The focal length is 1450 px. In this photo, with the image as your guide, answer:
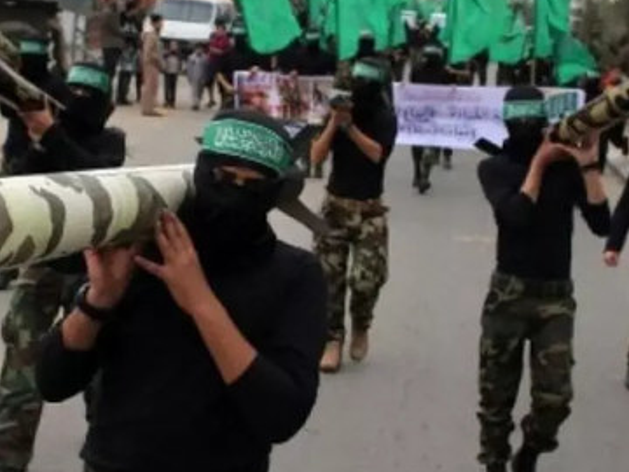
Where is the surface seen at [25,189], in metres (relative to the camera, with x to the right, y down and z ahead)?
(-0.47, -0.08, 2.34)

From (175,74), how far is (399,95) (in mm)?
9563

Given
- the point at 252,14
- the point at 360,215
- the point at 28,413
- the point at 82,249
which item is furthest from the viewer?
the point at 252,14

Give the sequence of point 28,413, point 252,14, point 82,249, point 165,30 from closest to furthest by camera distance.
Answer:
point 82,249 < point 28,413 < point 252,14 < point 165,30

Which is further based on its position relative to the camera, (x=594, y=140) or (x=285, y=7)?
(x=285, y=7)

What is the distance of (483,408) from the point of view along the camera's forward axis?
18.7ft

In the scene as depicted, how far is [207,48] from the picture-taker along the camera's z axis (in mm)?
26051

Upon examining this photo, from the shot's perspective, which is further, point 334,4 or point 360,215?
point 334,4

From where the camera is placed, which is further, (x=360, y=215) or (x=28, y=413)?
(x=360, y=215)

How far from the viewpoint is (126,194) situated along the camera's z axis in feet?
8.66

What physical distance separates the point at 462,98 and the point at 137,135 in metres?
5.59

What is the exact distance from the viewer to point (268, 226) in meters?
2.96

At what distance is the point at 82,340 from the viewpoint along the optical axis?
2.89 meters

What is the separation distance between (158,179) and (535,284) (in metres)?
3.07

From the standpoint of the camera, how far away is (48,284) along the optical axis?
544 cm

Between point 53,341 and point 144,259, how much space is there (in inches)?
14.8

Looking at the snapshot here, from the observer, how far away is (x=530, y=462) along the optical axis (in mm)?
5837

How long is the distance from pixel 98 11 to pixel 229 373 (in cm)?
2258

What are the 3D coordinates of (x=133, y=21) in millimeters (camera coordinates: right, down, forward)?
(-3448, -4086, 27604)

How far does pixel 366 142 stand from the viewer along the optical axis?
778 cm

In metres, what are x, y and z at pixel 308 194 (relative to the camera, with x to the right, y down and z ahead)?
(-0.06, -0.41, 14.36)

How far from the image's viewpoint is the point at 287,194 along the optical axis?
3.02m

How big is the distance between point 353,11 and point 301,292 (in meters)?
16.8
